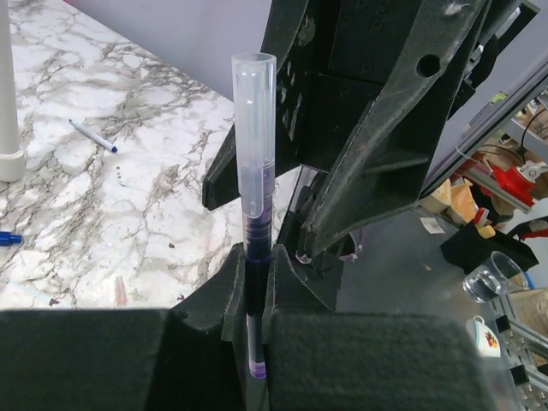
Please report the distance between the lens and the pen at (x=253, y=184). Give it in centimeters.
9.8 centimeters.
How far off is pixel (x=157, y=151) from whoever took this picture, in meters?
0.572 meters.
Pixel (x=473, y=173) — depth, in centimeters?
125.0 centimeters.
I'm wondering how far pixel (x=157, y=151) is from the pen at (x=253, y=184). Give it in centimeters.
52.2 centimeters.
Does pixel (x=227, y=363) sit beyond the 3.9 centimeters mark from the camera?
Yes.
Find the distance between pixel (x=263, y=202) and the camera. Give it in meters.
0.103 meters.
